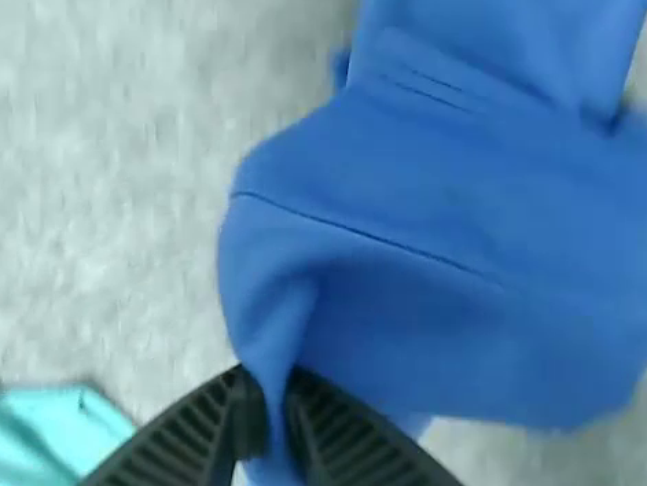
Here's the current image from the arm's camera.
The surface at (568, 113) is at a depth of 20 centimetres.
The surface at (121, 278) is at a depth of 26 centimetres.
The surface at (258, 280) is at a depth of 13 centimetres.
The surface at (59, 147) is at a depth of 26 centimetres.
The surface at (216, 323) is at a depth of 26 centimetres.
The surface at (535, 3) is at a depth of 20 centimetres.
